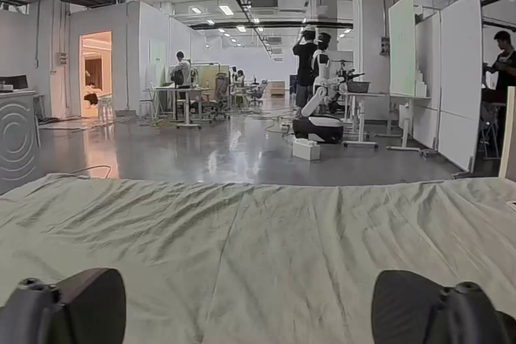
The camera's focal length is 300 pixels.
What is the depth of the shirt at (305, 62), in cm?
452.1
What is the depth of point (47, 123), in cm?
598.7
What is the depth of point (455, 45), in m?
2.607
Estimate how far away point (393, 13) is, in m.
4.119
